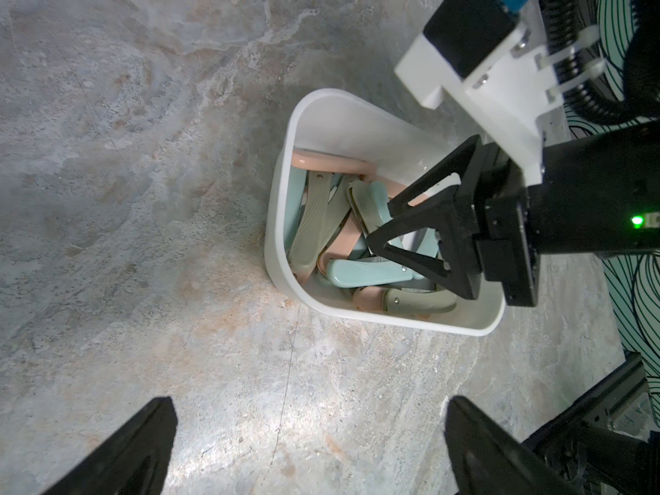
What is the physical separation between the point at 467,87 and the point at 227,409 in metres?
0.238

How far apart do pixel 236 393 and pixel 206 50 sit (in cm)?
26.8

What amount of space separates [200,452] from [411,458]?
0.203 m

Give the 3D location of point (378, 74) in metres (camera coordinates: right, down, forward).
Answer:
(0.057, -0.194, 0.344)

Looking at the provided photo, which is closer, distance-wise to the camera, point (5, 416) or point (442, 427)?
point (5, 416)

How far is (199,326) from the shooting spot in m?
0.197

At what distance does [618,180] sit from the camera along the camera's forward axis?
138 mm

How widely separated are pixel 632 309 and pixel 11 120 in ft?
3.041

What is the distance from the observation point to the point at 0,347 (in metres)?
0.141

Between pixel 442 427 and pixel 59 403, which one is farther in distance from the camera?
pixel 442 427

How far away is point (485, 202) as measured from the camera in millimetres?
152

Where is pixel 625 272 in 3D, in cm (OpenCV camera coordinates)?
(58.1, 4.6, 60.1)

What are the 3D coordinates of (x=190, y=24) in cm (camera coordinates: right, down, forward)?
(-12.0, -17.8, 23.1)

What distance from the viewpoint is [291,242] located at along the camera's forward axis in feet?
0.753

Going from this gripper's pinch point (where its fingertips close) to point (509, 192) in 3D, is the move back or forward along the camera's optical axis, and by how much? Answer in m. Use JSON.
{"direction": "forward", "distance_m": 0.053}

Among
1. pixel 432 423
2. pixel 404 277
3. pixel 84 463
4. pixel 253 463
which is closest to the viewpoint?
pixel 84 463

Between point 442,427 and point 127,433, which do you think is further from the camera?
point 442,427

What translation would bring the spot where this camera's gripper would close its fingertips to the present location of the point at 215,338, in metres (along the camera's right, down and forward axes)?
(-0.079, 0.012, 0.108)

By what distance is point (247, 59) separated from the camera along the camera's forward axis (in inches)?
10.01

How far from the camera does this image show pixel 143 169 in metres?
0.195

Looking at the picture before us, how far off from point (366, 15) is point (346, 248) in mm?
287

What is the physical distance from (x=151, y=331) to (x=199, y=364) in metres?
0.040

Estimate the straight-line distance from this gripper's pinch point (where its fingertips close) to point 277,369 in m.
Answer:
0.140

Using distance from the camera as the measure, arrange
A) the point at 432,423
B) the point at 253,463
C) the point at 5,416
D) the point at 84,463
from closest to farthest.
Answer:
the point at 84,463
the point at 5,416
the point at 253,463
the point at 432,423

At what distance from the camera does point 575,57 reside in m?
0.134

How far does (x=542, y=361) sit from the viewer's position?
0.421 m

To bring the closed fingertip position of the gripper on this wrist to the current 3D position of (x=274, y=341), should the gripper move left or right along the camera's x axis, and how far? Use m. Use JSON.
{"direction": "left", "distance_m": 0.039}
